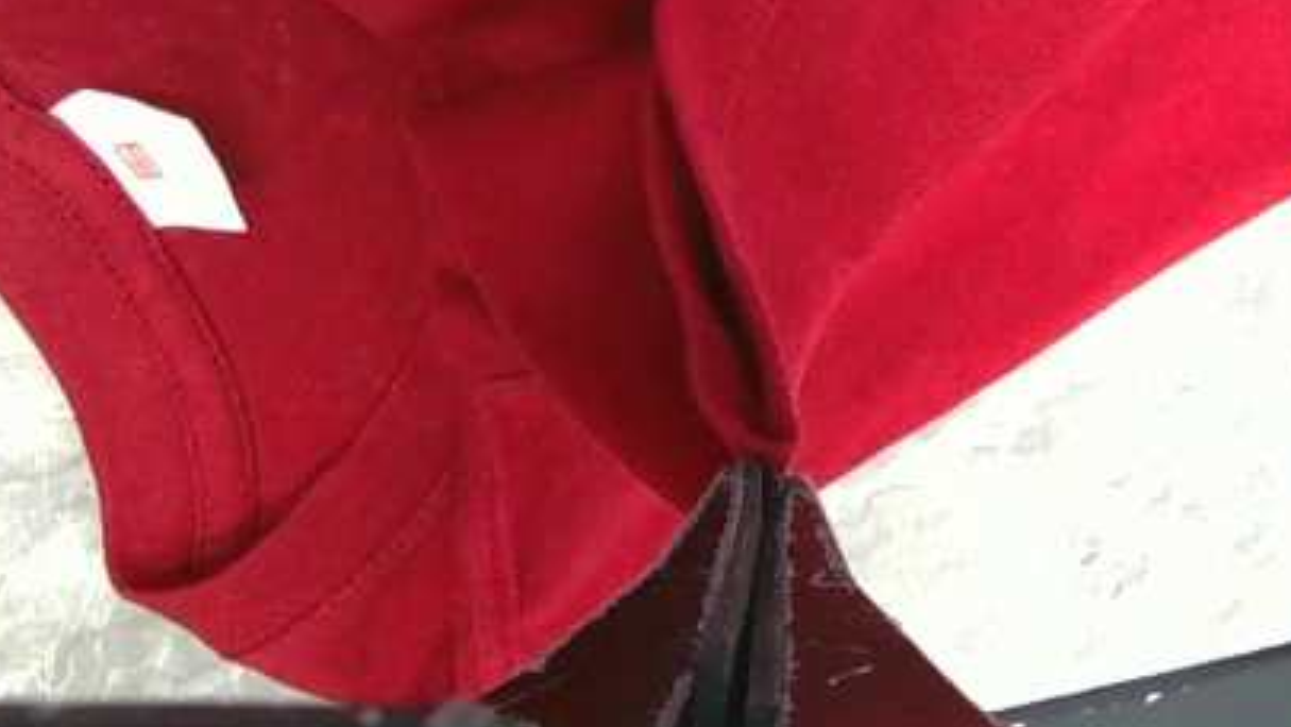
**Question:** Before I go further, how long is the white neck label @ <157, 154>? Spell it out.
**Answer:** three centimetres

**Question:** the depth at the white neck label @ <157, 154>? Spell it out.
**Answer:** twenty centimetres

